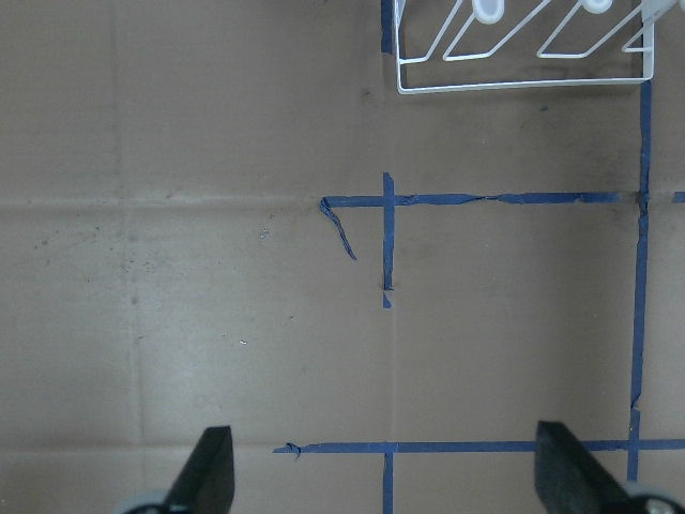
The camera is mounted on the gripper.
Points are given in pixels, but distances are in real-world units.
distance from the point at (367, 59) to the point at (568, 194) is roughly 22 centimeters
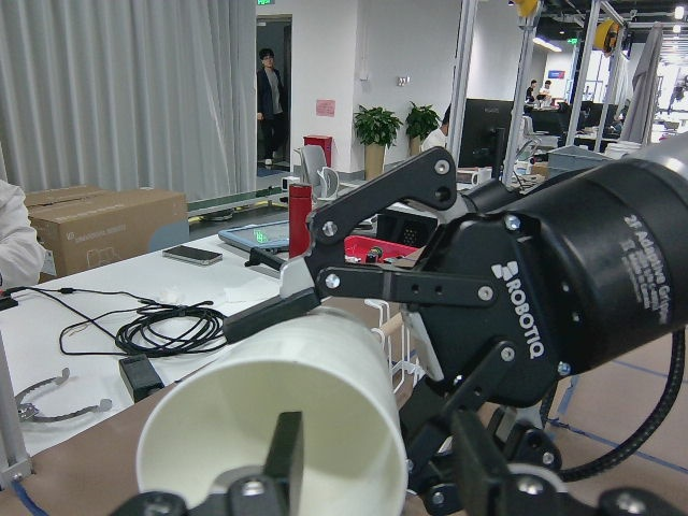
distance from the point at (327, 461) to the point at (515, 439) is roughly 8 centimeters
